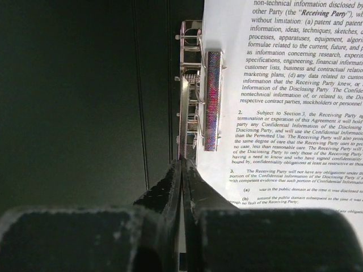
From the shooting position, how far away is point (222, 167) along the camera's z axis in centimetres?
18.4

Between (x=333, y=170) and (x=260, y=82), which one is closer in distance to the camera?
(x=260, y=82)

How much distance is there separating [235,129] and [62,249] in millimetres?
149

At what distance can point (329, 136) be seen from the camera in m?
0.170

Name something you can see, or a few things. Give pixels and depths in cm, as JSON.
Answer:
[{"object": "metal clip", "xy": [211, 100], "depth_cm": 15.8}]

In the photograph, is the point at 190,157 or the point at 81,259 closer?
the point at 81,259

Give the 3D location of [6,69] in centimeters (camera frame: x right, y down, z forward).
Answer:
(-11.3, -4.3, 15.7)

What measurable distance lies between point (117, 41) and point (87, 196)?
13.0 centimetres

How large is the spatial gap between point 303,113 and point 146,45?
0.111 m

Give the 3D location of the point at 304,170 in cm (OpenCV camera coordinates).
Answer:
(9.3, 2.6, 18.4)

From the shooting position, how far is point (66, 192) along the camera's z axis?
20.4cm

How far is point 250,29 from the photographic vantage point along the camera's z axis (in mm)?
139

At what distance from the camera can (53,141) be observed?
0.592 ft

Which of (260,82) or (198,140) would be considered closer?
(260,82)

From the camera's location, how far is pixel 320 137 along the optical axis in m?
0.171

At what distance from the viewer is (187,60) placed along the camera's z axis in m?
0.150

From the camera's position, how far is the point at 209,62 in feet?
0.486
